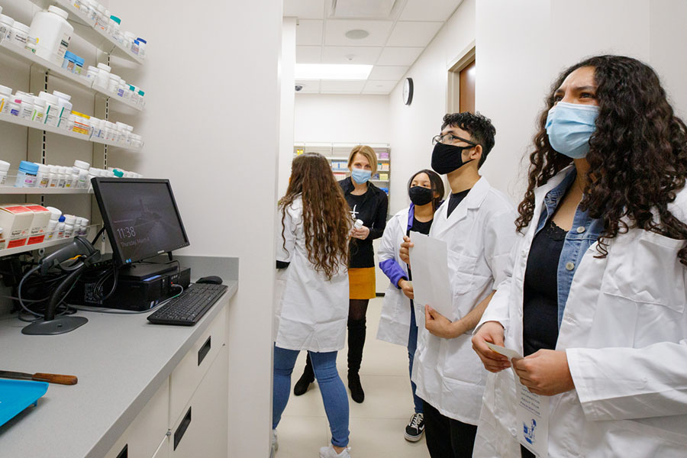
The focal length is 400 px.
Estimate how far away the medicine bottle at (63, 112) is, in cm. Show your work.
Endpoints: (61, 92), (65, 128)
Physical size: about 10.7 cm
Size in pixels = sqrt((65 - 61)^2 + (128 - 92)^2) = 36 px
Depth = focal length * physical size / size in pixels = 400 * 10.7 / 36 = 118.9 cm
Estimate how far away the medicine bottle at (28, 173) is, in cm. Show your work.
Endpoints: (29, 161), (24, 187)
Physical size: about 6.9 cm
Size in pixels = sqrt((29 - 24)^2 + (187 - 161)^2) = 26 px
Depth = focal length * physical size / size in pixels = 400 * 6.9 / 26 = 106.2 cm
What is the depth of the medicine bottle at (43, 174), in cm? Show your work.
Endpoints: (44, 164), (41, 187)
Physical size: about 6.4 cm
Size in pixels = sqrt((44 - 41)^2 + (187 - 164)^2) = 23 px
Depth = focal length * physical size / size in pixels = 400 * 6.4 / 23 = 111.3 cm
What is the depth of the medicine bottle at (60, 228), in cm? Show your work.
Endpoints: (61, 215), (58, 238)
Physical size: about 7.2 cm
Size in pixels = sqrt((61 - 58)^2 + (238 - 215)^2) = 23 px
Depth = focal length * physical size / size in pixels = 400 * 7.2 / 23 = 125.2 cm
